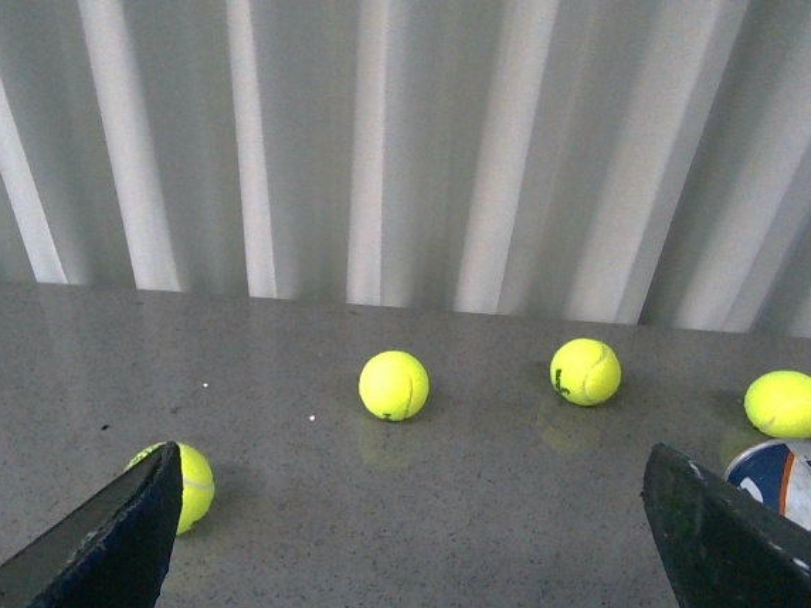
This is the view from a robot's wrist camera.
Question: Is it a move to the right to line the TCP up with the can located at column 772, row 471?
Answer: yep

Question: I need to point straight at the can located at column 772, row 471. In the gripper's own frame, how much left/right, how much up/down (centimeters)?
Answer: 25.4 right, 17.5 down

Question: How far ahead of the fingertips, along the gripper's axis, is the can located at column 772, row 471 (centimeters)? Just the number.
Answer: 19.0

